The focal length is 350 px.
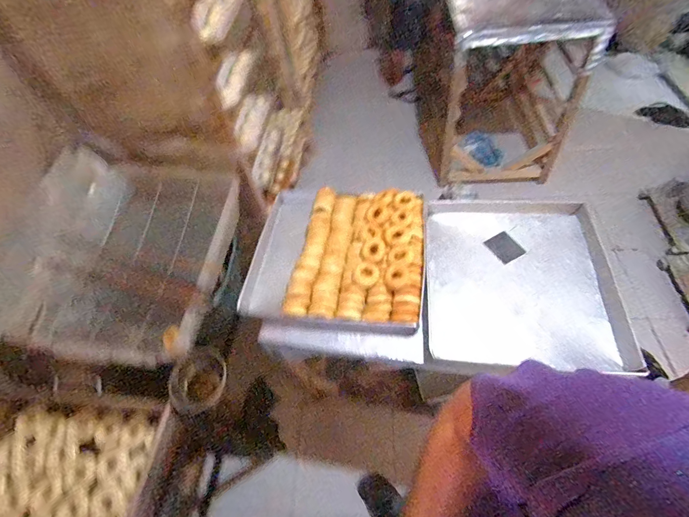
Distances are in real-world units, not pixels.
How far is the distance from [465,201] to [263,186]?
0.860 meters

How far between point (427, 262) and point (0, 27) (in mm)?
1358

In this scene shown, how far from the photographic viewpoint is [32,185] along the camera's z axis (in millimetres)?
1094

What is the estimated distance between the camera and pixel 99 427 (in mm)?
858

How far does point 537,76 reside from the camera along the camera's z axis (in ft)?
6.454

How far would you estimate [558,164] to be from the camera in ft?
7.109

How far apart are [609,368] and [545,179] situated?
5.664ft

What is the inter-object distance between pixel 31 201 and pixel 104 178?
0.220 metres

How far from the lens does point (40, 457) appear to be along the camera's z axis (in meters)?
0.836

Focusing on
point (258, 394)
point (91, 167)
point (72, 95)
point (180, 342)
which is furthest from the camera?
point (258, 394)

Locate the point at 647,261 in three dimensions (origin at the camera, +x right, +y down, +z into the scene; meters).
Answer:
(1.562, 0.016, 1.806)

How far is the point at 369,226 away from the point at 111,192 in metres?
0.910

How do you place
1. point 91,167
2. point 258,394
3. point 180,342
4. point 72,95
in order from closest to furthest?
1. point 180,342
2. point 72,95
3. point 91,167
4. point 258,394

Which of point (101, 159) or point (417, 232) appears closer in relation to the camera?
point (417, 232)

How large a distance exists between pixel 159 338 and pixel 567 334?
108.6 centimetres

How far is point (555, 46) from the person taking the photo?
1788 millimetres

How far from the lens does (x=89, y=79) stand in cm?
110.1

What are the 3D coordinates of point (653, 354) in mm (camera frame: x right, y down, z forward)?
(1328, 411, 1509)

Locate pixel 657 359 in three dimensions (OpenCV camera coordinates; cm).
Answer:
(133.6, 43.1, 150.0)

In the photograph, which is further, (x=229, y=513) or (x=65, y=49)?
(x=229, y=513)

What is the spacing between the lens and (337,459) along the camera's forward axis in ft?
4.677

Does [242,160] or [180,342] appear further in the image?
[242,160]

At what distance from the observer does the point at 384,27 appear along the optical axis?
2366mm
